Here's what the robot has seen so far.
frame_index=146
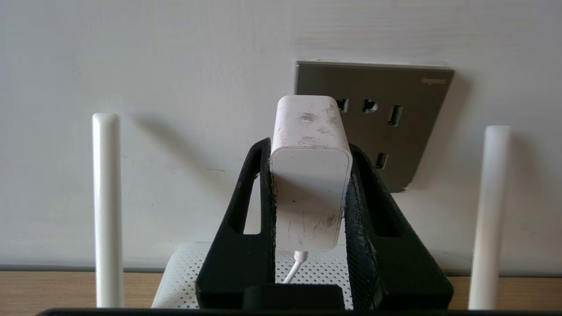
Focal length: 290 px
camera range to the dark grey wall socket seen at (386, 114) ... 172 mm.
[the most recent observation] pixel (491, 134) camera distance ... 180 mm.
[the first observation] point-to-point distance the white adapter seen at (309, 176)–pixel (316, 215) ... 20 mm.
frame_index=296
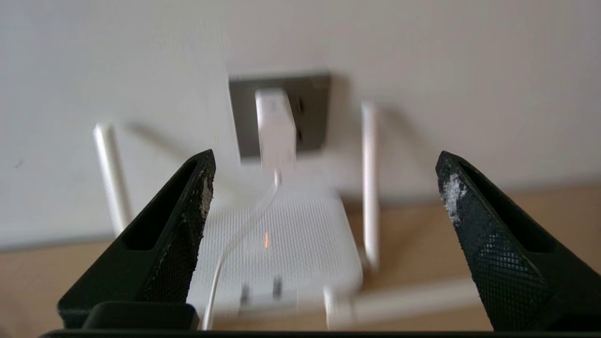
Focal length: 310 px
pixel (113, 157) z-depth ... 258 mm.
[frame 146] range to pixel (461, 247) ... 261 mm.
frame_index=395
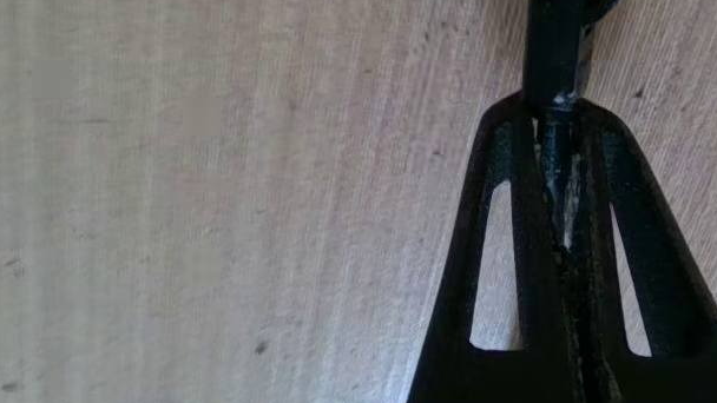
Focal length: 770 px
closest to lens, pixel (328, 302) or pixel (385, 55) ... Pixel (385, 55).
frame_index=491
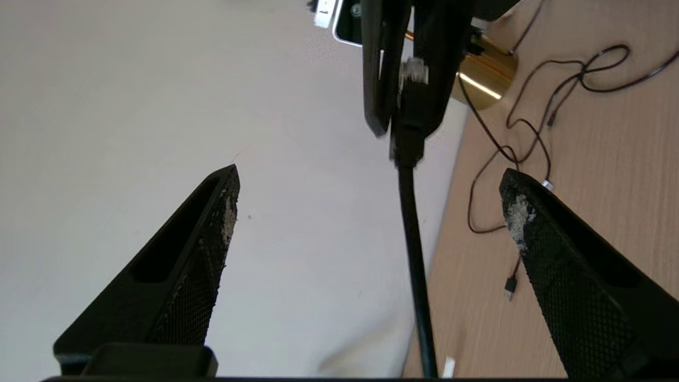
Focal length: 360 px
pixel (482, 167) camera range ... 605 mm.
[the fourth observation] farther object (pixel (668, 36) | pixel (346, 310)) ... Pixel (346, 310).
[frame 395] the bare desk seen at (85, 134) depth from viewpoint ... 139 mm.
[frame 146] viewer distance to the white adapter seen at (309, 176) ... 105 mm.
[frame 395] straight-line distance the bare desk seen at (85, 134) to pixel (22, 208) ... 21 mm.
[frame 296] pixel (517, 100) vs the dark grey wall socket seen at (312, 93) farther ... Pixel (517, 100).
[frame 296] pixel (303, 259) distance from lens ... 293 mm.
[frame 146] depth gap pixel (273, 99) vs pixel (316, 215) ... 58 mm.
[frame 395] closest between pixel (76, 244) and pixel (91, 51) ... Pixel (91, 51).
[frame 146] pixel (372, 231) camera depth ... 81 mm.
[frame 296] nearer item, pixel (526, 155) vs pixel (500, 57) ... Pixel (500, 57).
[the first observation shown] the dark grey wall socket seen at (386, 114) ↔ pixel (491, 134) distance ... 71 mm.
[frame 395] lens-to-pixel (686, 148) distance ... 122 mm.
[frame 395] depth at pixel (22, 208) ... 149 mm.
